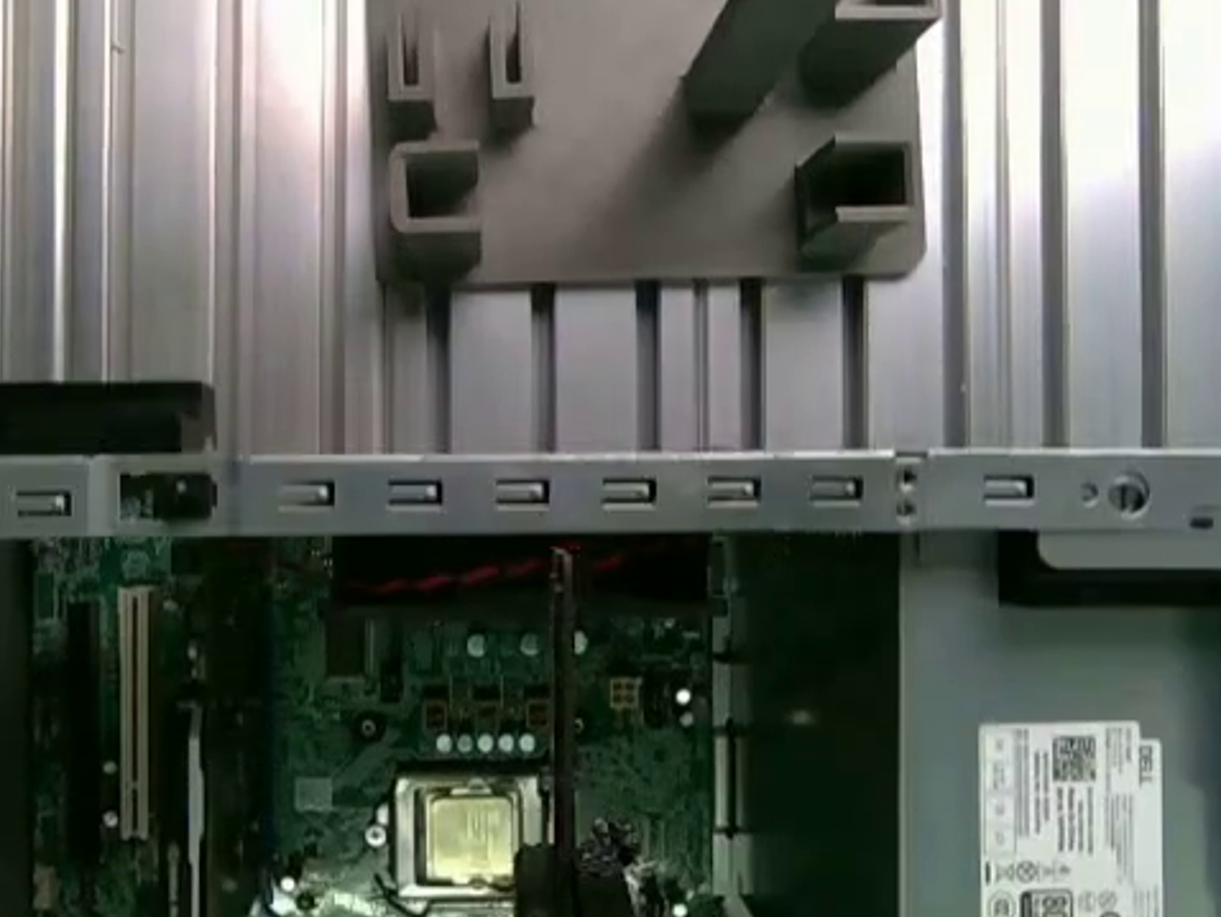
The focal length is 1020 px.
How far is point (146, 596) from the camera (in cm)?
34.6
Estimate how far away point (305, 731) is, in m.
0.36
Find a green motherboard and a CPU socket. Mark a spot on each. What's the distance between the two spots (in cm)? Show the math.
Green motherboard: at (289, 780), depth: about 36.2 cm
CPU socket: at (466, 826), depth: about 35.8 cm
Difference in the image plane: about 6.5 cm
Depth difference = 36.2 - 35.8 = 0.4 cm
Straight-line distance = sqrt(difference in the image plane^2 + depth difference^2) = sqrt(6.5^2 + 0.4^2) = 6.5 cm
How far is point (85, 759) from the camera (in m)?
0.35
